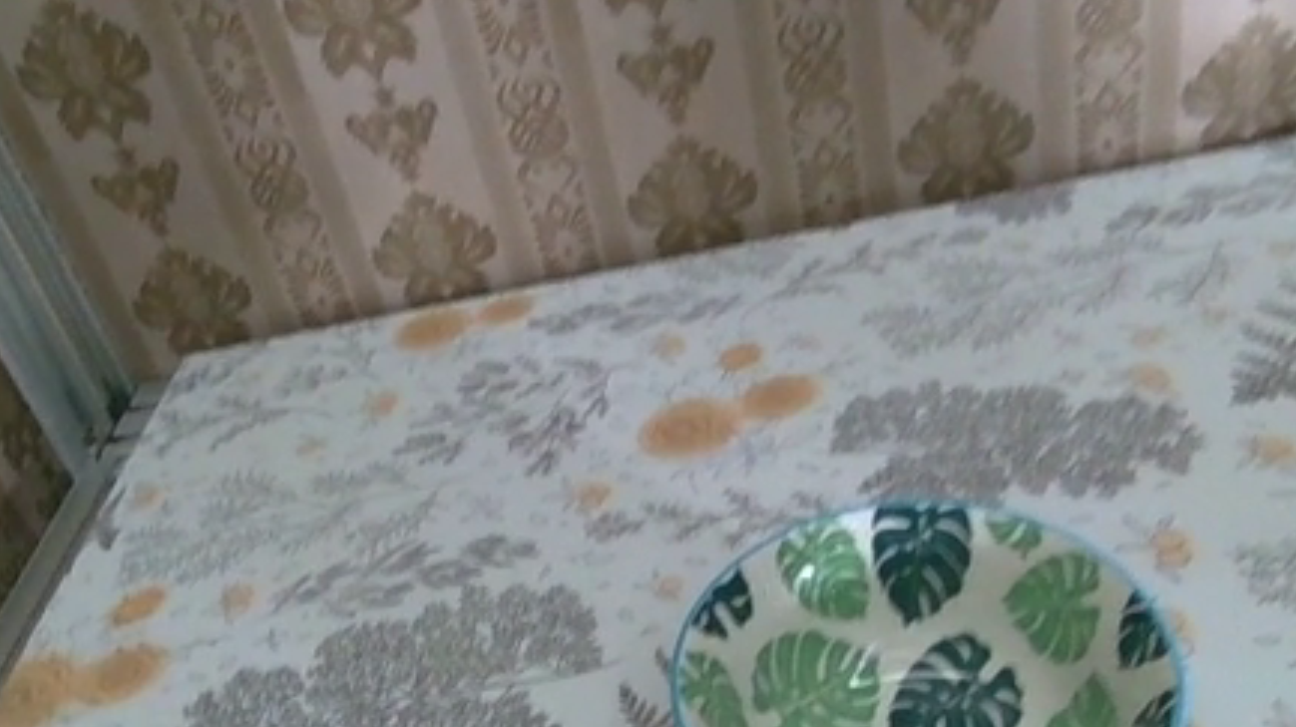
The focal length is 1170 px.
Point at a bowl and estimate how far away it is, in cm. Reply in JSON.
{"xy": [932, 677], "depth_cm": 33.8}
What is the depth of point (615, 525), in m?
0.449
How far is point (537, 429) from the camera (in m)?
0.514
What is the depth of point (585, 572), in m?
0.430
